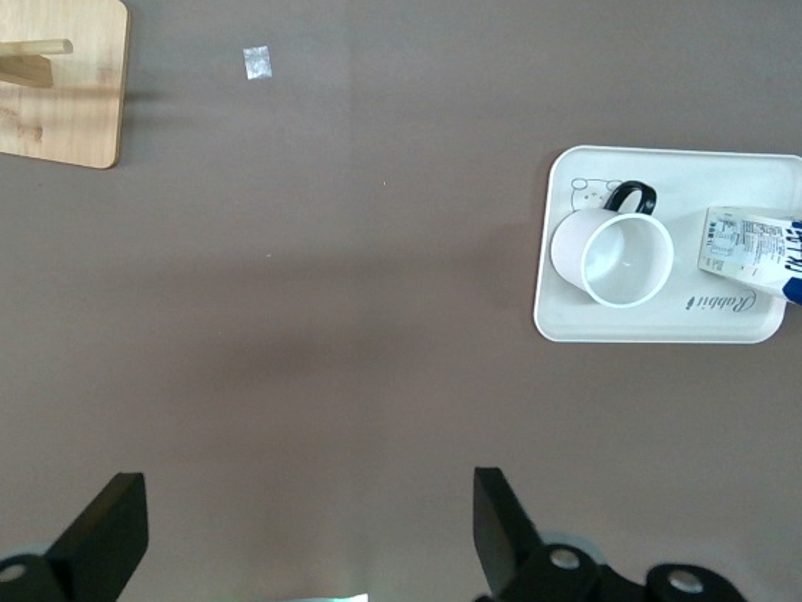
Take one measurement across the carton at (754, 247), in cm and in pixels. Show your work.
Actual span ≈ 7.6 cm
Endpoints: (749, 285), (760, 211)
Apparent span = √((760 - 749)² + (285 - 211)²) = 75 px
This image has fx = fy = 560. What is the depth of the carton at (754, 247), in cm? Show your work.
Distance = focal length × actual span / apparent span = 560 × 7.6 / 75 = 56.7 cm
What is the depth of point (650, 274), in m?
0.563
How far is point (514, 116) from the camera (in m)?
0.580
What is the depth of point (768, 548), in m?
0.732
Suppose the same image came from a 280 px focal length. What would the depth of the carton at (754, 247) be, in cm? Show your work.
Distance = focal length × actual span / apparent span = 280 × 7.6 / 75 = 28.4 cm
